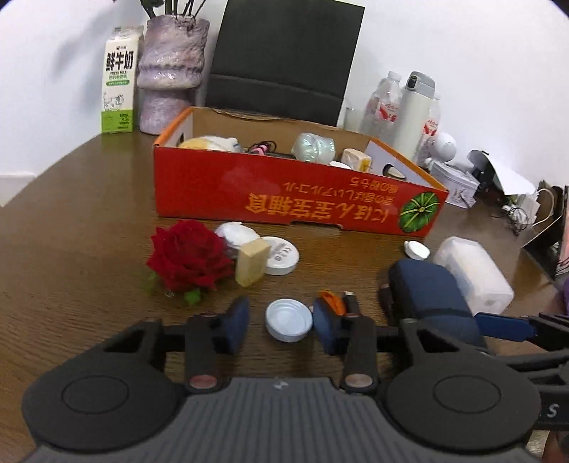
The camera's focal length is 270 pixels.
whether pixel (443,182) is farther from the viewer than pixel (79,288) -> yes
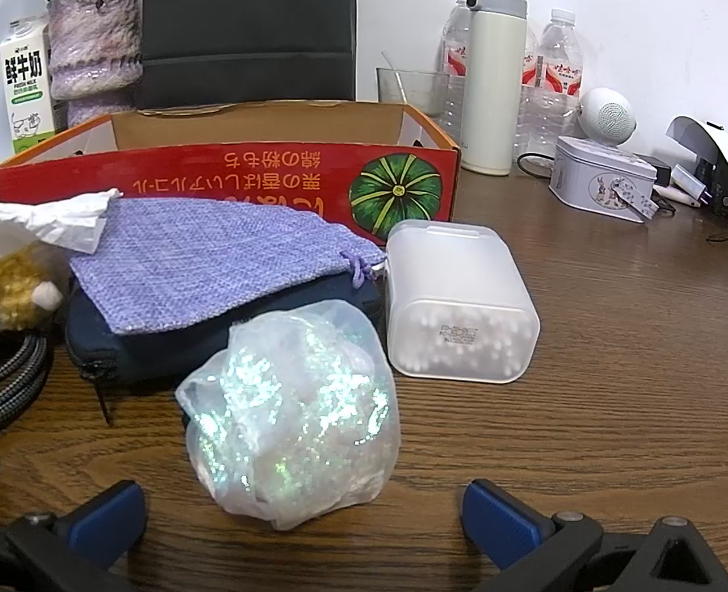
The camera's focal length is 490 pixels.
whether pixel (462,364) is farther from the viewer than pixel (564,140) -> no
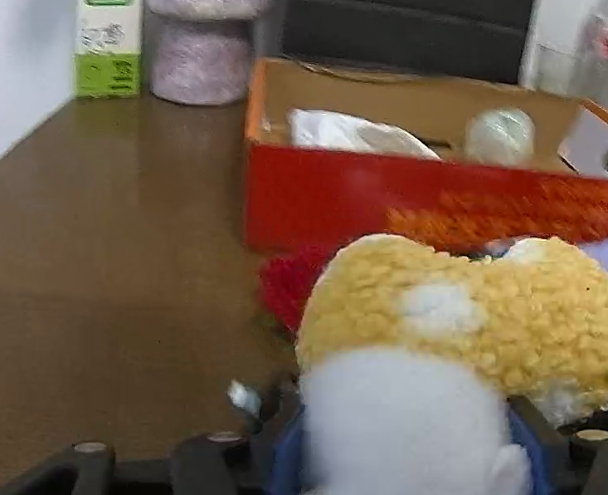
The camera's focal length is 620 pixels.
whether pixel (518,313) is farther from the viewer than pixel (79,154) -> no
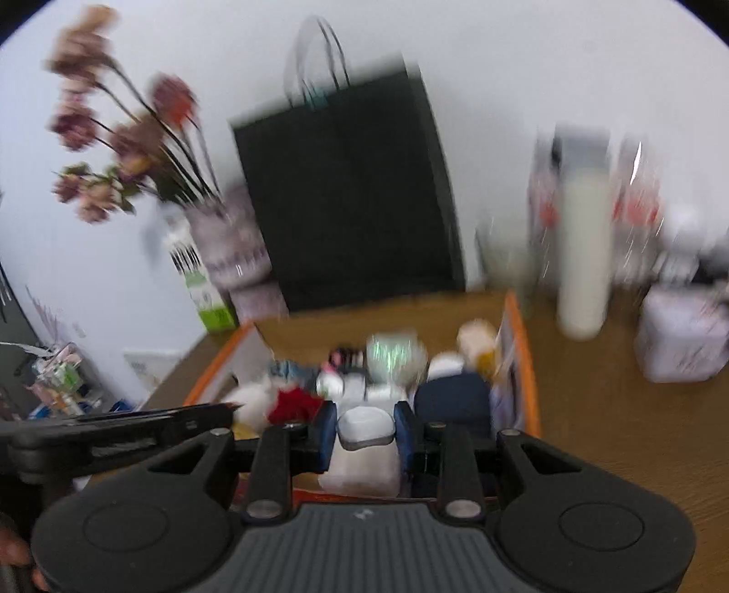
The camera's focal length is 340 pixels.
whether pixel (397,496) is farther from the viewer than pixel (418,227) -> no
